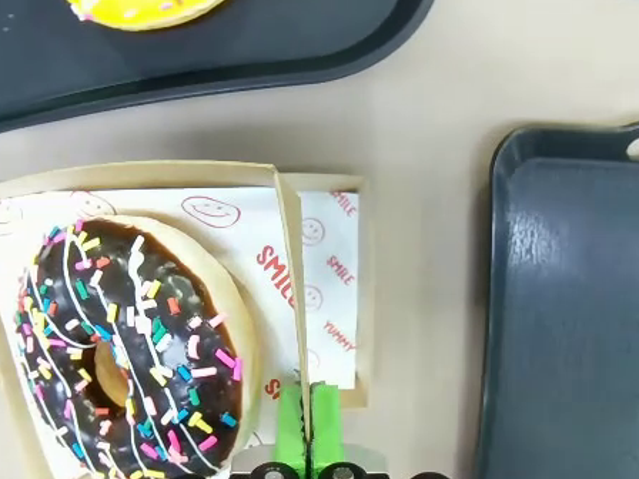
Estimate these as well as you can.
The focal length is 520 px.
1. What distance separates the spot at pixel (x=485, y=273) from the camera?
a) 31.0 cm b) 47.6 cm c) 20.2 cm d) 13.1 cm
a)
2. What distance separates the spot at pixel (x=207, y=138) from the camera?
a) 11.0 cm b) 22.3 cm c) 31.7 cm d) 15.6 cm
c)
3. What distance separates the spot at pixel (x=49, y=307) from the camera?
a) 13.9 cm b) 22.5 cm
a)
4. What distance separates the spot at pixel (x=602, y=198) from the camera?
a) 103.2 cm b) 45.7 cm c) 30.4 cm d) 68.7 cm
c)
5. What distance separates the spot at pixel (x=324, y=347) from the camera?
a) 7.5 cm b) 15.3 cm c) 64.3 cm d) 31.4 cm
d)
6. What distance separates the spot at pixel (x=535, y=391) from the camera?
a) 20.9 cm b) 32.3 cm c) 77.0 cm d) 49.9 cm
b)
